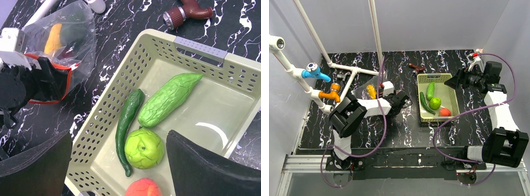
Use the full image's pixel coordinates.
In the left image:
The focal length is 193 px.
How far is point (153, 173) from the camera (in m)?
0.337
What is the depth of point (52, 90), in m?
0.402
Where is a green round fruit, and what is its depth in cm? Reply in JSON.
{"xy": [144, 148], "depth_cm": 29.3}
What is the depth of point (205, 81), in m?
0.338
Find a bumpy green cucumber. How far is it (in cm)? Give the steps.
Location: (168, 100)
Edge pixels: (139, 124), (196, 73)
Span in pixels = √((196 − 139)² + (124 − 73)²) = 76 px
Real span ≈ 12.7 cm
Depth = focal length × real span / span in pixels = 193 × 12.7 / 76 = 32.3 cm
